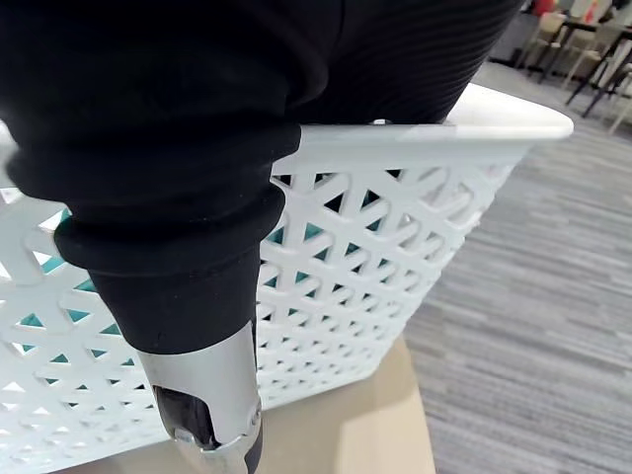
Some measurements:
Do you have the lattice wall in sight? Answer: yes
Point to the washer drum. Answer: washer drum not found
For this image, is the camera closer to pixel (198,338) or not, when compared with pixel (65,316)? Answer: yes
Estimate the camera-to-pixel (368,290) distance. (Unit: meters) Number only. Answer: 0.156
